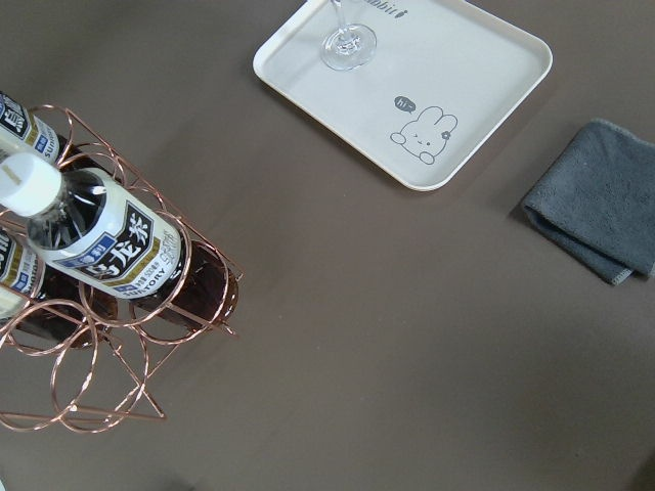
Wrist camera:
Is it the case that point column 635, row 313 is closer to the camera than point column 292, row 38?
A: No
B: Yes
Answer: B: Yes
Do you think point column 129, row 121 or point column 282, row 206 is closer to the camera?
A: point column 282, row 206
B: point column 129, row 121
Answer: A: point column 282, row 206
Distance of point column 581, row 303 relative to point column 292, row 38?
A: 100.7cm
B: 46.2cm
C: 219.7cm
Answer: B: 46.2cm
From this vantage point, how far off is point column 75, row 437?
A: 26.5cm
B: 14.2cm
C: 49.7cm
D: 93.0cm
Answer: C: 49.7cm
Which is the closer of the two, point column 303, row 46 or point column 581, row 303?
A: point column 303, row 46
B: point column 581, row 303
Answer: B: point column 581, row 303
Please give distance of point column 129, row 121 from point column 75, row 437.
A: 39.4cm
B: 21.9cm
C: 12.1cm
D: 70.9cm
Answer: A: 39.4cm
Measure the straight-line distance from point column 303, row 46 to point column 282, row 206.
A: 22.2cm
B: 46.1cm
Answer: A: 22.2cm
